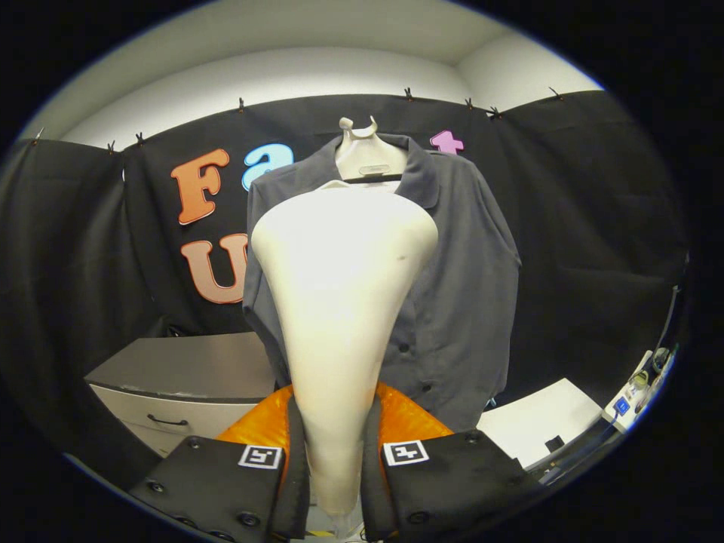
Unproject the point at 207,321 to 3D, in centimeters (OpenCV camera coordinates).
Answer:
(-73.6, 27.3, 99.1)

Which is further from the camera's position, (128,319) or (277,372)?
(128,319)

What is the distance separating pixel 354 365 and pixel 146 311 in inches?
49.29

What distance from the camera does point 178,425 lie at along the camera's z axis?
0.315 m

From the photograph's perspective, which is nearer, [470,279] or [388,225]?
[388,225]

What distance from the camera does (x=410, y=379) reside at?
38.1 centimetres

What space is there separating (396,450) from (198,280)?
1132mm

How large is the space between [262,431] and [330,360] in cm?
4.7

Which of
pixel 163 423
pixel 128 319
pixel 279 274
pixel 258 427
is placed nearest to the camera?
pixel 258 427

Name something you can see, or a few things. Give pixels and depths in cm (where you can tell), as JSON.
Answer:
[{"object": "hanger", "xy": [364, 154]}, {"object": "grey shirt", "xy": [462, 286], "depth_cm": 38.3}, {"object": "cream garment steamer", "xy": [342, 279], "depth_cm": 10.4}]

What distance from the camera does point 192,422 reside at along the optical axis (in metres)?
0.322

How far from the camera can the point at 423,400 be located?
0.383 meters

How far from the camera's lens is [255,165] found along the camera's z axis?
0.854 meters

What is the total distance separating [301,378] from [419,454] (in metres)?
0.066

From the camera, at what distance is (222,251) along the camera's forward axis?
907mm

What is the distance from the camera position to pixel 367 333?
10.4 centimetres

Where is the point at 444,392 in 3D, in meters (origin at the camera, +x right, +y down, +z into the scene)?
(0.160, 0.251, 0.386)

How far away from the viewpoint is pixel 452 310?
384 mm
